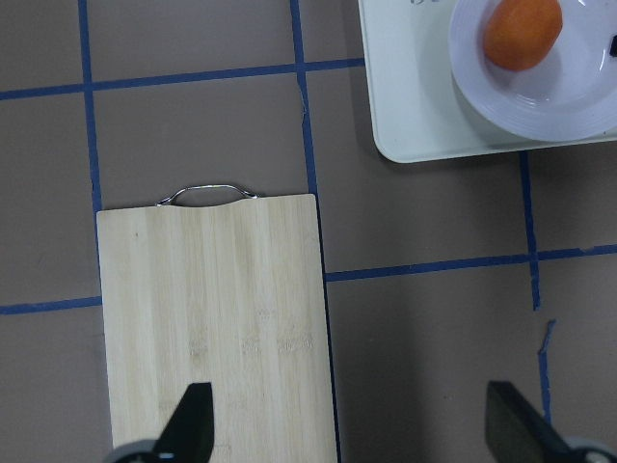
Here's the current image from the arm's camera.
### Determine the axial distance between the fingertips and the orange. [cm] No need to be exact.
31

### Side offset from my fingertips to the orange? [cm] No need to be exact. Count left as positive.
-19

